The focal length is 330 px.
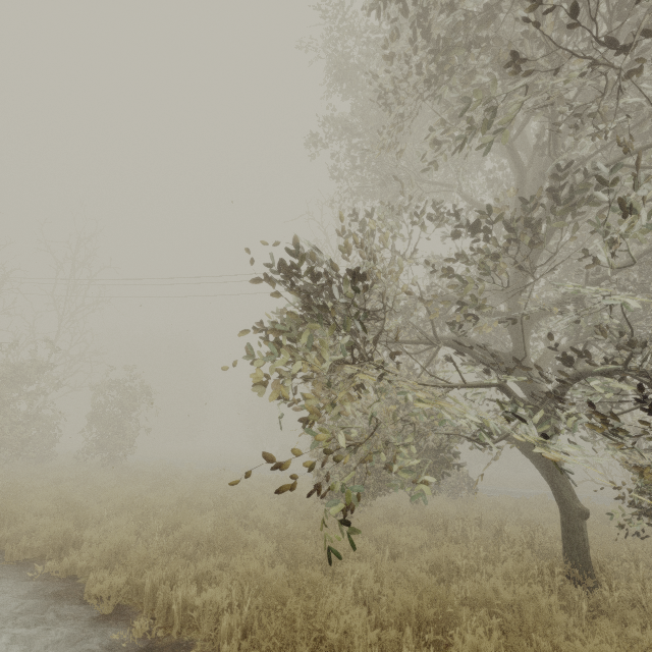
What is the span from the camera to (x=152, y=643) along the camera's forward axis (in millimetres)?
3818

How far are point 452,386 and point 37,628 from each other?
616cm

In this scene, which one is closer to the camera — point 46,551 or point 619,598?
point 619,598

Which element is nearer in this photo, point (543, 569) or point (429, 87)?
point (429, 87)

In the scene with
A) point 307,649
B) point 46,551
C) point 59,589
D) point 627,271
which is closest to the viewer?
point 307,649

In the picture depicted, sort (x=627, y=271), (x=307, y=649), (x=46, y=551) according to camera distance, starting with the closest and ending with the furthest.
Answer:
(x=307, y=649)
(x=46, y=551)
(x=627, y=271)

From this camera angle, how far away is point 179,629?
160 inches

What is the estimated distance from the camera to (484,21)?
4766mm

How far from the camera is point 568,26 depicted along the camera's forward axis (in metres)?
2.62

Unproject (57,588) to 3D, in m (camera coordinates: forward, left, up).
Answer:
(5.00, 4.12, -4.02)

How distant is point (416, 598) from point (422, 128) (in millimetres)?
12290

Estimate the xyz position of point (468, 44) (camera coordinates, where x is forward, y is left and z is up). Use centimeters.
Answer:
(468, -204, 404)

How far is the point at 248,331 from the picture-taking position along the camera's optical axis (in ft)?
12.7

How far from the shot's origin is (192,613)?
13.2 feet

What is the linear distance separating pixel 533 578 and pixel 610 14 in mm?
8237

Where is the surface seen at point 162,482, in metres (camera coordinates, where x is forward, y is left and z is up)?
(12.55, 6.30, -6.02)

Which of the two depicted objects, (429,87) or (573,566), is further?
(573,566)

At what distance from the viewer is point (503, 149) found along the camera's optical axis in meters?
8.75

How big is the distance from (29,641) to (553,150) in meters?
10.3

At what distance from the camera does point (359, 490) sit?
9.71ft

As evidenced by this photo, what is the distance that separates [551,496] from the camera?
19984 millimetres
